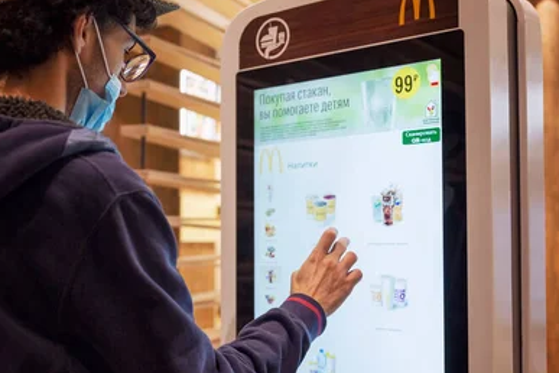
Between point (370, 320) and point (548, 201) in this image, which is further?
point (548, 201)

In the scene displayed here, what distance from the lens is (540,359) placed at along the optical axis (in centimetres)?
124

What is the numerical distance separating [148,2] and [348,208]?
0.54 metres

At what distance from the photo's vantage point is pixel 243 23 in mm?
1569

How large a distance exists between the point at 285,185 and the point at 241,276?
220mm

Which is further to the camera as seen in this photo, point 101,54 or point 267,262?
point 267,262

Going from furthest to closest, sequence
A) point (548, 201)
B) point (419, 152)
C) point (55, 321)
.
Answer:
point (548, 201) → point (419, 152) → point (55, 321)

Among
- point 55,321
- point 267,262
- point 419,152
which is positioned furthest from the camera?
point 267,262

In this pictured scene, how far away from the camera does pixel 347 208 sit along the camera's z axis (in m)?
1.40

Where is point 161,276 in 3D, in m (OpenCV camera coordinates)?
(-0.15, 0.11, 0.92)

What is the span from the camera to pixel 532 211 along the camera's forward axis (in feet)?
4.03

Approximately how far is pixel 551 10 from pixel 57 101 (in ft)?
17.9

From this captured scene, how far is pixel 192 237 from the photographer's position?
5.64m

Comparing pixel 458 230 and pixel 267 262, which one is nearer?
pixel 458 230

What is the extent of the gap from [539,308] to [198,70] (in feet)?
8.38

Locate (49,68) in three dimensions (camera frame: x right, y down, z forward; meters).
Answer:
(-0.34, -0.17, 1.06)

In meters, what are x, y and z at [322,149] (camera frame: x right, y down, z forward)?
(0.08, -0.07, 1.44)

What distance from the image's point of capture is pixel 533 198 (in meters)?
1.24

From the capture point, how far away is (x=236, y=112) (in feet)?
5.17

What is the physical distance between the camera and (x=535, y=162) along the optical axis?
125 centimetres

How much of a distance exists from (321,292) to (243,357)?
25 cm

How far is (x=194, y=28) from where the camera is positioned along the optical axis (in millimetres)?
3595

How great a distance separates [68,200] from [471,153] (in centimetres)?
65
